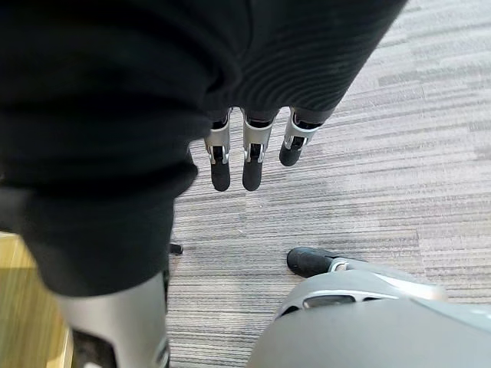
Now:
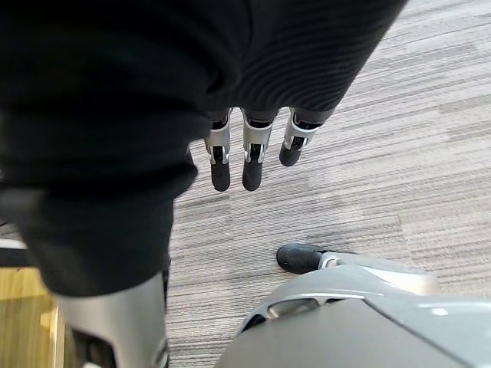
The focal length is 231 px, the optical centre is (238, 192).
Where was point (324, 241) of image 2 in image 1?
[337, 248]
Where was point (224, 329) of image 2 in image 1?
[228, 323]
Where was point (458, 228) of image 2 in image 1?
[477, 249]
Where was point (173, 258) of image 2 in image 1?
[184, 248]
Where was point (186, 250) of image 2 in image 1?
[198, 242]
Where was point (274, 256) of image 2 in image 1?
[284, 257]
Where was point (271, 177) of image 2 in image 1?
[289, 179]
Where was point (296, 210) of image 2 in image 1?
[311, 214]
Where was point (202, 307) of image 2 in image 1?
[209, 299]
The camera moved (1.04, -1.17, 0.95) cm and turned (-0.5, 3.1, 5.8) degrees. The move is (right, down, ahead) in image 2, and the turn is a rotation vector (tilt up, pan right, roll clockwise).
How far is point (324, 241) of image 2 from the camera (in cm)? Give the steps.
Match in image 1: (337, 248)
Lens distortion: small
With the camera's turn undone = (337, 248) rotated by (0.5, -3.1, -5.8) degrees = (327, 235)
Disparity in y = 235 - 241 = -6 px, too small to triangulate
Depth ≈ 51.8 cm
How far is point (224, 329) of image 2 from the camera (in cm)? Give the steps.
Match in image 1: (228, 323)
Lens distortion: small
With the camera's turn undone = (228, 323) rotated by (0.5, -3.1, -5.8) degrees = (229, 322)
Disparity in y = 322 - 329 = -7 px, too small to triangulate
Depth ≈ 53.4 cm
